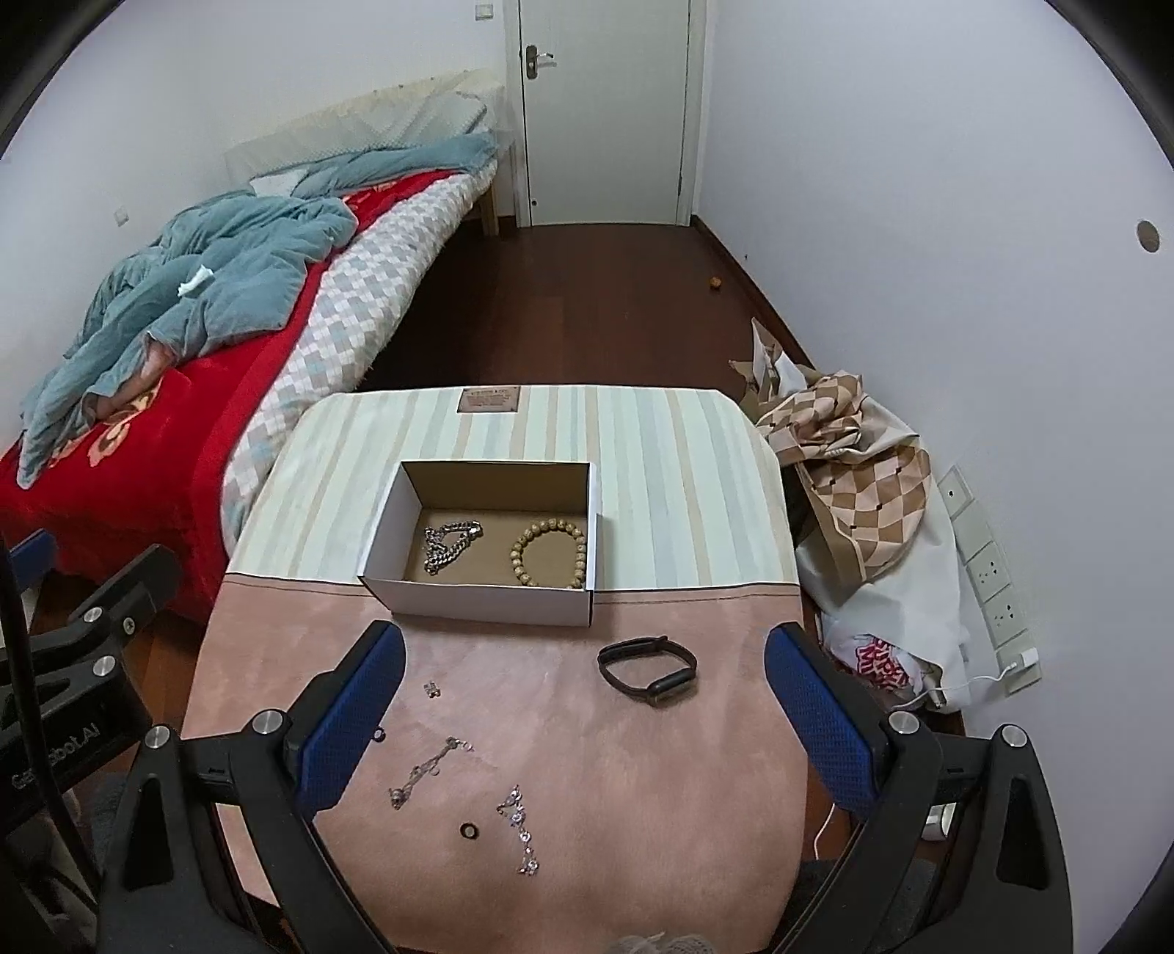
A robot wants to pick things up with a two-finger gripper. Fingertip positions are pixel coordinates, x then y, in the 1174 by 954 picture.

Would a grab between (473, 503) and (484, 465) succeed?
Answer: Yes

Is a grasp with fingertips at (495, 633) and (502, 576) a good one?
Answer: Yes

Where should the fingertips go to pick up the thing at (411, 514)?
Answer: [[462, 626], [473, 581]]

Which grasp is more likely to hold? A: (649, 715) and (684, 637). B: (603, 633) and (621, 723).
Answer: A

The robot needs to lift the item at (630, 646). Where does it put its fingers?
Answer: [[643, 630], [649, 714]]

